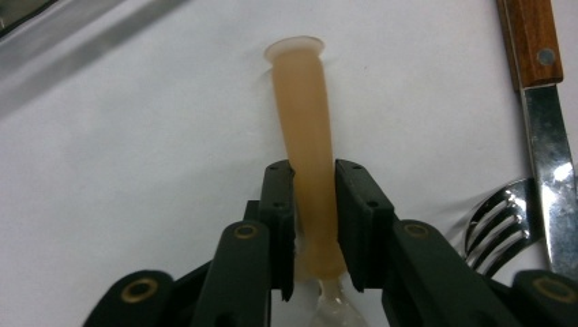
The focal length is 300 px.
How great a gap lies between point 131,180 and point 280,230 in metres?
0.068

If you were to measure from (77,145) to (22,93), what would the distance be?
0.028 metres

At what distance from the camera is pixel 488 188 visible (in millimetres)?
114

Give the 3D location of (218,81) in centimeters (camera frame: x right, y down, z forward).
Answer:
(-2.6, -3.1, 11.2)

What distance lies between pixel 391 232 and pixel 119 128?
0.100 meters

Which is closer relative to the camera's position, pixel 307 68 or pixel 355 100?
pixel 307 68

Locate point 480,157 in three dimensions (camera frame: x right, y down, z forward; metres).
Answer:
(0.074, -0.003, 0.114)

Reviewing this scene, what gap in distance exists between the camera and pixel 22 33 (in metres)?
0.108

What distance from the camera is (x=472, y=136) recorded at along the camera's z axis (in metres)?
0.114

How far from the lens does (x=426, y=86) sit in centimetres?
11.5

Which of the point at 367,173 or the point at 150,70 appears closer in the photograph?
the point at 367,173

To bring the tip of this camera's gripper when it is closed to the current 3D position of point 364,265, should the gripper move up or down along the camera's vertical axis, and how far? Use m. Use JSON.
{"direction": "down", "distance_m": 0.018}

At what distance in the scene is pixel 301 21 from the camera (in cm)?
11.4

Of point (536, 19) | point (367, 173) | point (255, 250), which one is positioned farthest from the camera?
point (536, 19)

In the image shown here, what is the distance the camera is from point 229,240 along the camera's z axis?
0.214ft

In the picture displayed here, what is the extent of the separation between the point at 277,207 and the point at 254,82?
58 mm

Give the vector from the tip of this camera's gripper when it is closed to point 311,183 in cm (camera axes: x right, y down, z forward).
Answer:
(-0.3, -0.2, -2.4)

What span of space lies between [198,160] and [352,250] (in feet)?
0.211

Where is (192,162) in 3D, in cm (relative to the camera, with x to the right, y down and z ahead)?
(-3.6, 0.0, 11.0)

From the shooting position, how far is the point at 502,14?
11.5 centimetres

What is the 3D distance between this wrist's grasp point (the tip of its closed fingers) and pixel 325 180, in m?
0.024

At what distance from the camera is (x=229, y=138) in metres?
0.111

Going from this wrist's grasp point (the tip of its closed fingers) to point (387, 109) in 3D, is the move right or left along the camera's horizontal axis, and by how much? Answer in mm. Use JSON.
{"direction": "right", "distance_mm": 28}

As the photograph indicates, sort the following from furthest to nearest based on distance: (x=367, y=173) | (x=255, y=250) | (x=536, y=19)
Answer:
(x=536, y=19) > (x=367, y=173) > (x=255, y=250)

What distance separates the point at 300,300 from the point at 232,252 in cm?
4.2

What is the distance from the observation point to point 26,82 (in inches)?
4.25
